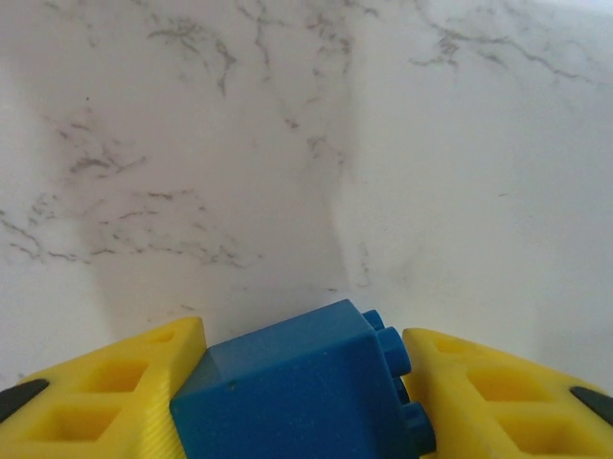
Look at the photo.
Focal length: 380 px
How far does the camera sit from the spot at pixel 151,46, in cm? The depth is 10 cm.
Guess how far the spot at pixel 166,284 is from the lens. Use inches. It's about 4 in away.
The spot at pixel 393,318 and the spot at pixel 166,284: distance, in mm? About 63 mm.
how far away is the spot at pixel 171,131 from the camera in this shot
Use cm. Around 10 cm.
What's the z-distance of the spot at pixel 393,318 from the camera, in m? 0.10 m.
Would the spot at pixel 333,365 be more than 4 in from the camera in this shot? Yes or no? no
